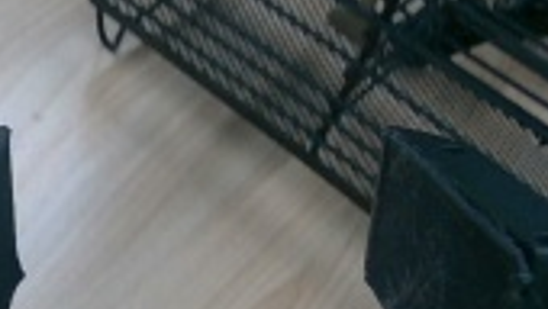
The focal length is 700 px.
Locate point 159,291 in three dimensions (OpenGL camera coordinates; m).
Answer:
(-0.038, -0.045, -0.225)

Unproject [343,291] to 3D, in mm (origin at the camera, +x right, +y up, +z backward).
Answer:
(23, -47, -244)

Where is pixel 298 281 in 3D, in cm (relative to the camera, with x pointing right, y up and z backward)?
(0.8, -4.4, -24.2)

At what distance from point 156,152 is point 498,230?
0.612 feet

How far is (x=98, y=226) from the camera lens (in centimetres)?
23.2

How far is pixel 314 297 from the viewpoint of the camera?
239 mm

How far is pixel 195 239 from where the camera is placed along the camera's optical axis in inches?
9.45

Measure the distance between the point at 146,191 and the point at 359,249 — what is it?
7.9 centimetres

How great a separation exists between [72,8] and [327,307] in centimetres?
16.3

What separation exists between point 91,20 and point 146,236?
0.349ft

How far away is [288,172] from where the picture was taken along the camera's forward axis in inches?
10.60

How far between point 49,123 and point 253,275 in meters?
0.094

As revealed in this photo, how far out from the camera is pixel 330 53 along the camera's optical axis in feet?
1.049

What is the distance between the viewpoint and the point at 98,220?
0.768 ft

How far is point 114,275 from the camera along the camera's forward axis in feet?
0.734

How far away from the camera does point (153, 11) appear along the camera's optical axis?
0.301 meters

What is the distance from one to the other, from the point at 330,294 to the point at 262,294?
0.078ft

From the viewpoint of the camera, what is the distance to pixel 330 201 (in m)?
0.266
